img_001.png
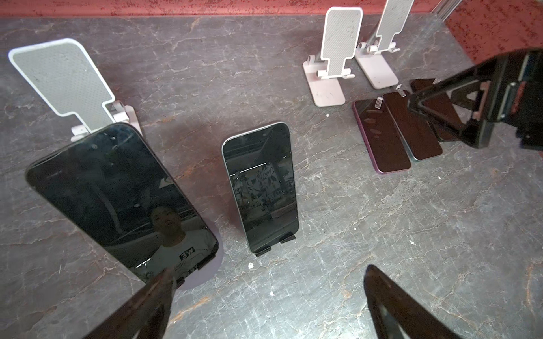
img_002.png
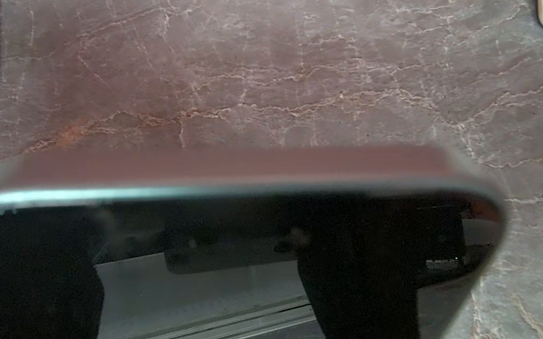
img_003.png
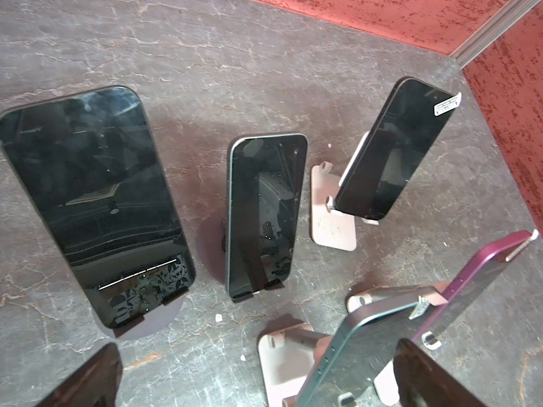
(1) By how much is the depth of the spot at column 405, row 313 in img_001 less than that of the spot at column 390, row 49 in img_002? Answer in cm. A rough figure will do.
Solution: 14 centimeters
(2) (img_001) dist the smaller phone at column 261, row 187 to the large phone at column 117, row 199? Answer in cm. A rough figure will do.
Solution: 12 centimeters
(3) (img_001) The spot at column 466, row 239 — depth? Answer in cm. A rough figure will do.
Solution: 32 centimeters
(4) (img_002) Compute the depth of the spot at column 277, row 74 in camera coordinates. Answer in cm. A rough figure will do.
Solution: 20 centimeters
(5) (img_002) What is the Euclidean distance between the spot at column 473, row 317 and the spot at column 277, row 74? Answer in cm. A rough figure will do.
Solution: 15 centimeters
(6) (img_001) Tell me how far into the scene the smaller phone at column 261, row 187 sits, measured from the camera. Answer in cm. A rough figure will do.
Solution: 20 centimeters
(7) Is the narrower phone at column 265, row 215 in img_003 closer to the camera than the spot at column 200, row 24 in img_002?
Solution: no
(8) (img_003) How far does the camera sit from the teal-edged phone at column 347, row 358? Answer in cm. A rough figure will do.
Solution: 17 centimeters
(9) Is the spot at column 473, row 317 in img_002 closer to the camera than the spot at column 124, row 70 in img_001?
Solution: yes
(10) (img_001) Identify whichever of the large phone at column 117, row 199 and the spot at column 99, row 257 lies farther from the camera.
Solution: the spot at column 99, row 257
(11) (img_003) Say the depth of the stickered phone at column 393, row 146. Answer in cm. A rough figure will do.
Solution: 29 centimeters
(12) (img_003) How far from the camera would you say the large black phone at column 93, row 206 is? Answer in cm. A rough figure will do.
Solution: 16 centimeters
